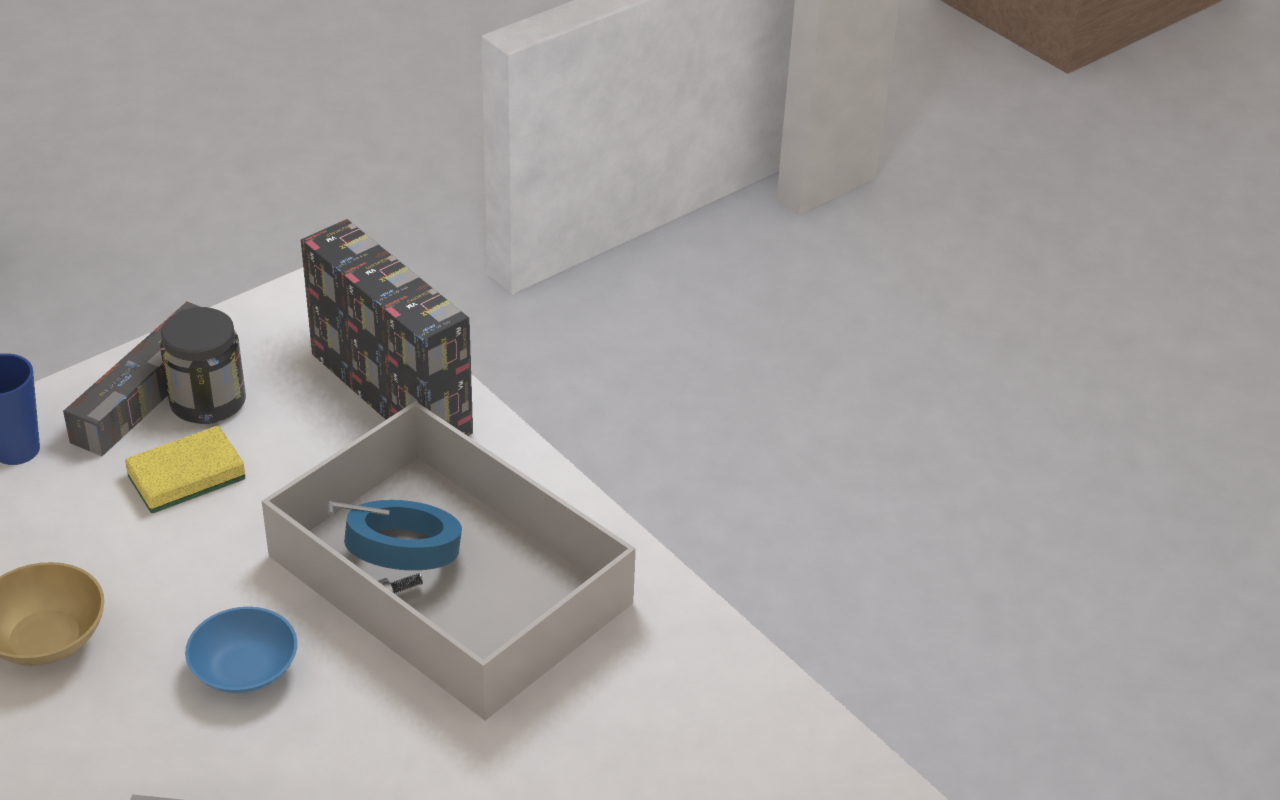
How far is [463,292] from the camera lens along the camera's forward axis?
10.661 feet

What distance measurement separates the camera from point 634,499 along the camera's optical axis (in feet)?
9.520

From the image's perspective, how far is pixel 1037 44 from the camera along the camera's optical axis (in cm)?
383.0

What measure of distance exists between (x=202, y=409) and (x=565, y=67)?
3.728 ft

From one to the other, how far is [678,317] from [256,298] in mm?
1073

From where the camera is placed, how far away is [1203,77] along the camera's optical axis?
12.500 feet

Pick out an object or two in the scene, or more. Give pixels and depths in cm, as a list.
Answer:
- hex key (354, 507): 194.7 cm
- bolt (402, 583): 191.7 cm

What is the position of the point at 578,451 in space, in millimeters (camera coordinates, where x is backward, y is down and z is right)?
(-2974, 76, -91)

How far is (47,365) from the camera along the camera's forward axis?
10.115 feet

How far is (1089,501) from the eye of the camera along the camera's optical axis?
2928mm

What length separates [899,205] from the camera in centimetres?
346.8

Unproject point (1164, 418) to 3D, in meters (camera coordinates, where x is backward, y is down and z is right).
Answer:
(-3.071, 0.028, 0.801)

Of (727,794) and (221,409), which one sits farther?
(221,409)

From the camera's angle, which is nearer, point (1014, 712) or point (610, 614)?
point (610, 614)

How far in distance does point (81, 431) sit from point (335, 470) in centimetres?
28.5

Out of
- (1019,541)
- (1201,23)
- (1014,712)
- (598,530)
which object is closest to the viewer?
(598,530)

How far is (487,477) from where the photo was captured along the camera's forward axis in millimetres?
1996

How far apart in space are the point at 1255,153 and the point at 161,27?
204.7cm
